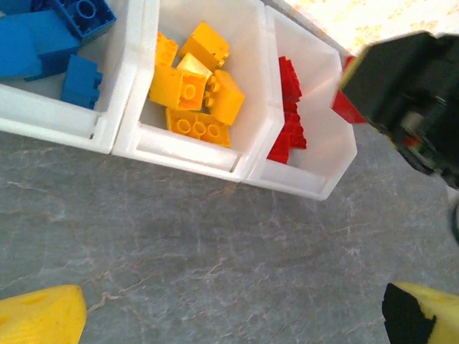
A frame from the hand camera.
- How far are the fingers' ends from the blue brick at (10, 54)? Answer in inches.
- About 8.0 inches from the blue brick at (10, 54).
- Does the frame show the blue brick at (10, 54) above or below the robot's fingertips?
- In the frame, the blue brick at (10, 54) is above the robot's fingertips.
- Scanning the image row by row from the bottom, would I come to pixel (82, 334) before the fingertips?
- Yes.
